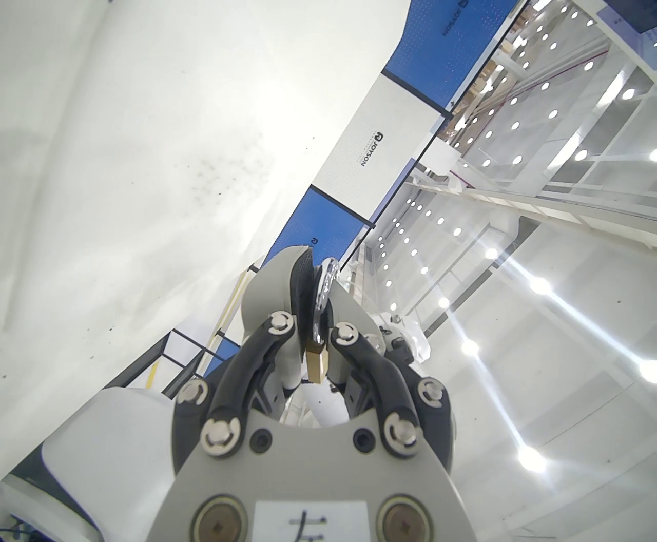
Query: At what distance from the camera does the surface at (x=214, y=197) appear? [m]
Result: About 0.22 metres.
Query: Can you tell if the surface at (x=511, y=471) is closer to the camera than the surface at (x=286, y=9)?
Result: No.
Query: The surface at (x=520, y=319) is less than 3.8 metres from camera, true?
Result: No.
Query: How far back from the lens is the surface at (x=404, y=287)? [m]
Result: About 10.69 metres.
